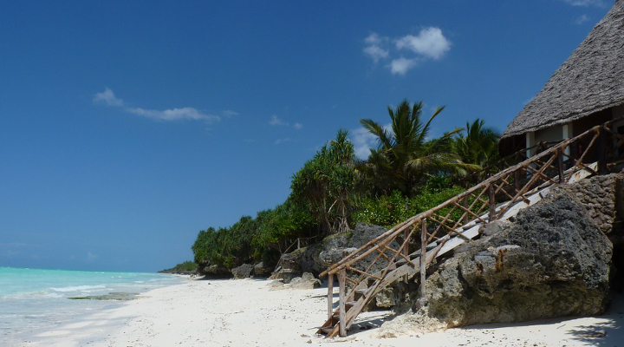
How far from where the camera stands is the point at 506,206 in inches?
364

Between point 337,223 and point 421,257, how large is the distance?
18871mm

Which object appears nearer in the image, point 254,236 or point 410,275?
point 410,275

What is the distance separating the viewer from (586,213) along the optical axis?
7.75 m

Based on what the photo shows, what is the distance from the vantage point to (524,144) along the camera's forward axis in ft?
53.1

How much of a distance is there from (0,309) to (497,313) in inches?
676

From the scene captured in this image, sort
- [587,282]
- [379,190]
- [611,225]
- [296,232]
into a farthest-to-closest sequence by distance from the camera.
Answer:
[296,232] → [379,190] → [611,225] → [587,282]

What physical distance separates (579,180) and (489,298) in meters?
3.45

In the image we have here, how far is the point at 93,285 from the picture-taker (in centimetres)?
3525

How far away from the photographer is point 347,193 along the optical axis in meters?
24.1

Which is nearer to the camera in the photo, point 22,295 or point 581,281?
point 581,281

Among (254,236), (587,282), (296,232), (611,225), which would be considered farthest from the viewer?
(254,236)

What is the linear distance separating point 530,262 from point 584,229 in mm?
1122

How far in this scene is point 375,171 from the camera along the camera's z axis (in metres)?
20.1

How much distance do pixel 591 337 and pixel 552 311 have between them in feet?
3.58

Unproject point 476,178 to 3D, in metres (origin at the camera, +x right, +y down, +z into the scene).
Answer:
(7.43, 0.22, 21.12)

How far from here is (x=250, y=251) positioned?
44375 millimetres

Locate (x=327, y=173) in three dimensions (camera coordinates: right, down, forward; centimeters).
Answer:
(79, 2, 2433)

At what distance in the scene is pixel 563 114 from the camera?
39.6 feet

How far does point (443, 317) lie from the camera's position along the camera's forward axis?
785 centimetres

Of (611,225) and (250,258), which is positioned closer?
(611,225)

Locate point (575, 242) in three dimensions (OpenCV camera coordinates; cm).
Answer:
(410, 107, 727)

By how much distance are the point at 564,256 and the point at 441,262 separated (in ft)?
6.99
